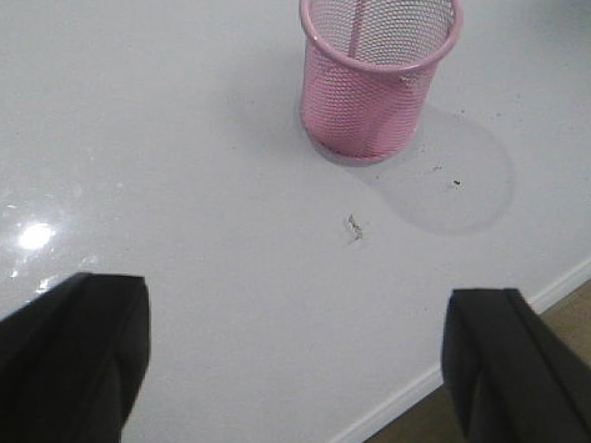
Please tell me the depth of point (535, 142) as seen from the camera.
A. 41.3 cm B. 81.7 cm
A

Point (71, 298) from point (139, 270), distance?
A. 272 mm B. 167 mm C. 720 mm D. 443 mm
A

